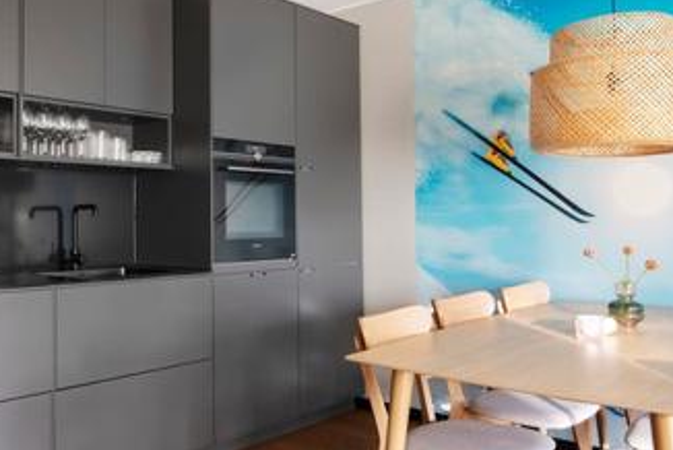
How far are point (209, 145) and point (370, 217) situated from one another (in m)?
1.38

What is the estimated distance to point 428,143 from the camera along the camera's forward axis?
13.2 feet

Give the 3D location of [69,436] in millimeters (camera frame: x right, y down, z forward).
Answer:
(-1096, 865, 2612)

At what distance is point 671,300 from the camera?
334cm

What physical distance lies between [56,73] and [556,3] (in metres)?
2.55

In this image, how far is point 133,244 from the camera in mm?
3635

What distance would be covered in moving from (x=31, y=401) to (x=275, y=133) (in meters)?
1.90

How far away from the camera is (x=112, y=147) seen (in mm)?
3153

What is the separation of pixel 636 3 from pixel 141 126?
2.58m

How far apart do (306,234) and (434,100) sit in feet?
3.61

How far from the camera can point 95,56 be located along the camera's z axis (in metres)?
3.02

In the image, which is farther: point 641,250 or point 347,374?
point 347,374

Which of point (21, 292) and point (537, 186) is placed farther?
point (537, 186)

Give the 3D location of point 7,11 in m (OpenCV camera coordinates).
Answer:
(-1.42, -0.92, 2.66)

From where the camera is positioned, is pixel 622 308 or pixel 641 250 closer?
pixel 622 308

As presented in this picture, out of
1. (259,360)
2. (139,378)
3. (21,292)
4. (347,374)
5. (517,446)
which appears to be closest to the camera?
(517,446)

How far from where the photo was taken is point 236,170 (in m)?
3.43

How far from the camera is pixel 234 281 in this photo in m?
3.38

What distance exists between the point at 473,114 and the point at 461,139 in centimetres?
15

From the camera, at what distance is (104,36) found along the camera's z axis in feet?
10.0

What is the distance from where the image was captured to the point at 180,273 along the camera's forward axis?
3.17 meters

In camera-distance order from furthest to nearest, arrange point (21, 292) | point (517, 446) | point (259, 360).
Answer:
point (259, 360) → point (21, 292) → point (517, 446)

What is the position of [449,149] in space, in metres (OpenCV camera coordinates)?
(0.63, -0.44, 3.94)
